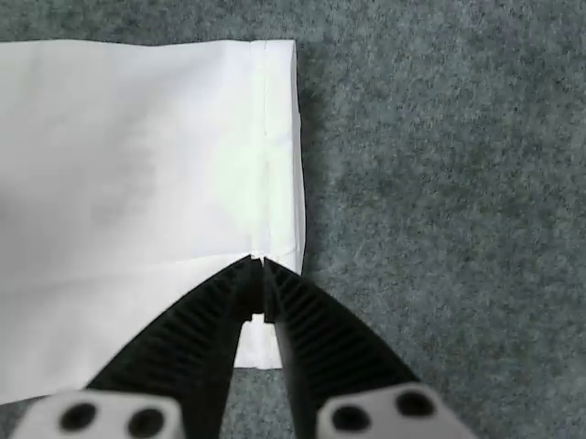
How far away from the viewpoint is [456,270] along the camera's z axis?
21.8 cm

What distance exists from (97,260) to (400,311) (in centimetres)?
15.2

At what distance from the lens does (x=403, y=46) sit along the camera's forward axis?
20.4cm

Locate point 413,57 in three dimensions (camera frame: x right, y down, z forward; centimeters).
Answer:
(6.2, -7.7, 20.5)

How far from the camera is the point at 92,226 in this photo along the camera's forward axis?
0.193 m

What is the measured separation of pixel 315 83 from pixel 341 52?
1.9cm

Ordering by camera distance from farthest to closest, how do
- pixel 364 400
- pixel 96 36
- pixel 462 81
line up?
pixel 462 81 → pixel 96 36 → pixel 364 400

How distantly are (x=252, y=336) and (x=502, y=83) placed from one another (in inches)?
7.03

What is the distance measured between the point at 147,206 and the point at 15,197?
5.8cm

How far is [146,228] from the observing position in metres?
0.195

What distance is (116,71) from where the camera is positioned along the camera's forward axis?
0.615 ft

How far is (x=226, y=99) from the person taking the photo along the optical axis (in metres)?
0.194

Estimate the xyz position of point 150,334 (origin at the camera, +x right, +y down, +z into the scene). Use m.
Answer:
(-0.032, 0.028, 0.096)

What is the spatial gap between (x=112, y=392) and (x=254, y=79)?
5.92 inches

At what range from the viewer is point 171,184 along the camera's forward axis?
19.5 centimetres

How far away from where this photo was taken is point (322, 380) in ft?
0.277

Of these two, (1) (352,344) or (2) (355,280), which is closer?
(1) (352,344)

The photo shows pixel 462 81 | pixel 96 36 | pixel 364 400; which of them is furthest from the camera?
pixel 462 81

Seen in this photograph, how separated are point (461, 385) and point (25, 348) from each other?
8.71 inches

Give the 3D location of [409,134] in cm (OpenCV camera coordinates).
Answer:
(6.1, -4.0, 20.8)

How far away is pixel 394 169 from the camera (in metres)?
0.209

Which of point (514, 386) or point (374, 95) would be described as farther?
point (514, 386)

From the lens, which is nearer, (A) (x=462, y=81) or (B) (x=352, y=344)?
(B) (x=352, y=344)
